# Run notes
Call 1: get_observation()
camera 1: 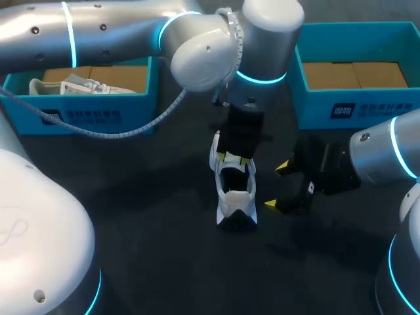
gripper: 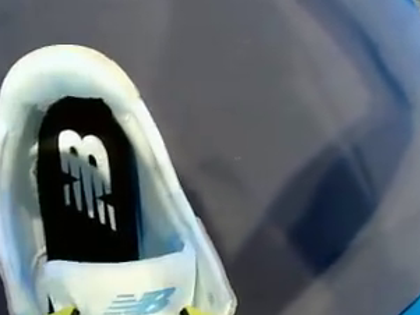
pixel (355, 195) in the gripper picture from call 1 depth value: 29.9 cm.
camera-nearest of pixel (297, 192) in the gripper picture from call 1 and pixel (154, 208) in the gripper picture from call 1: Pixel (154, 208) in the gripper picture from call 1.
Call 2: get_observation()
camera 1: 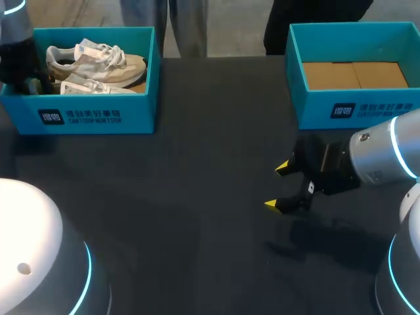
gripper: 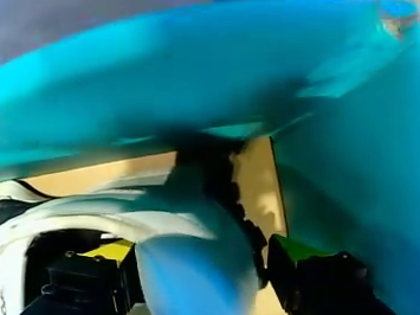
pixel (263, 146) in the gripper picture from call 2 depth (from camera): 16.9 cm.
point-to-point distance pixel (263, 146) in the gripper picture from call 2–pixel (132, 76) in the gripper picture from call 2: 13.0 cm.
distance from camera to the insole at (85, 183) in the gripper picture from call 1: 15.5 cm.
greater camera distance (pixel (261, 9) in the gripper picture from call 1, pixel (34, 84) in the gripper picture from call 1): Pixel (261, 9) in the gripper picture from call 1.
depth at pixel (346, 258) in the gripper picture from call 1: 28.4 cm.
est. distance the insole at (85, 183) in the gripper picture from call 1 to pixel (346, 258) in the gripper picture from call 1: 27.2 cm.
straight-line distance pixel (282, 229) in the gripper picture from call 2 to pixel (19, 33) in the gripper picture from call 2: 30.0 cm.
